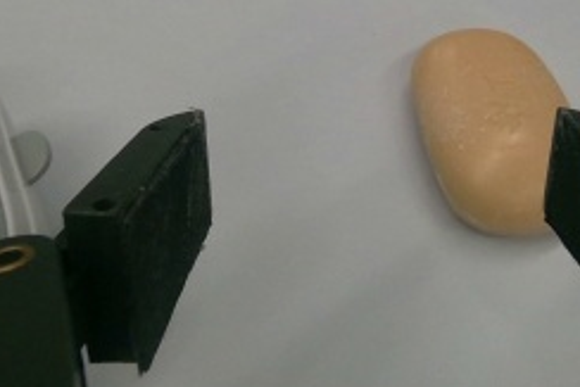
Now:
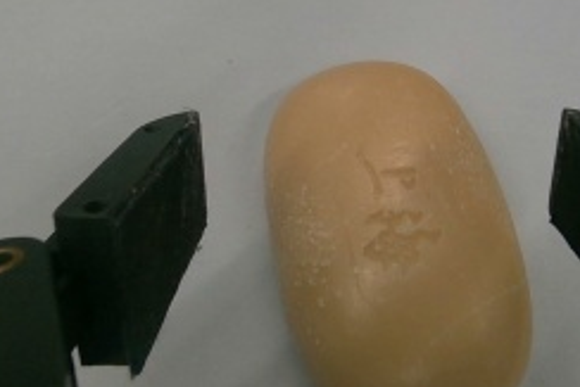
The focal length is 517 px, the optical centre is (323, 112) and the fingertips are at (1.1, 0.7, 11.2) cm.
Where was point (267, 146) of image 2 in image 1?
[408, 93]
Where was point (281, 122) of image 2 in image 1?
[417, 74]
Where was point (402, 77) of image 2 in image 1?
[499, 38]
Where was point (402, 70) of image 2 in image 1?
[499, 35]
